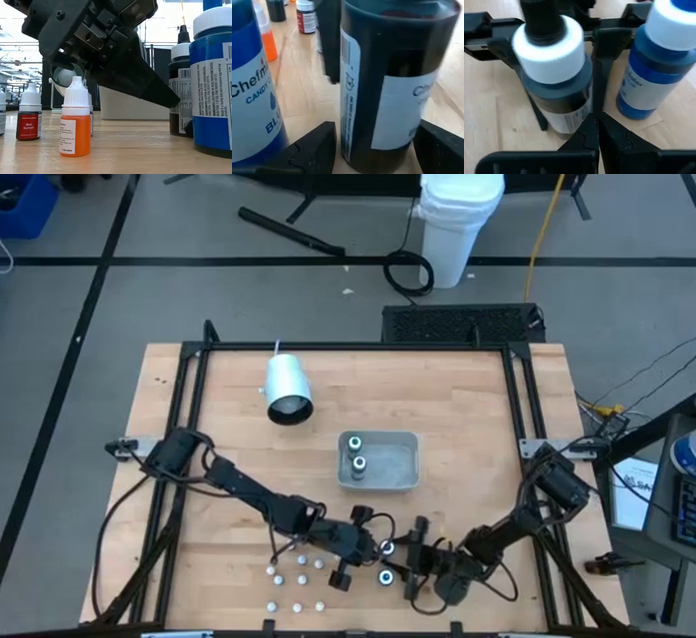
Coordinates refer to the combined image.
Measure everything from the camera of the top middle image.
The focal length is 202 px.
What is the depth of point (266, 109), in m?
0.071
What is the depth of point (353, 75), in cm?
6.6
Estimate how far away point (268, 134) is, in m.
0.076
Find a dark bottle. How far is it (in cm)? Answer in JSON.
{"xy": [394, 72], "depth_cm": 5.9}
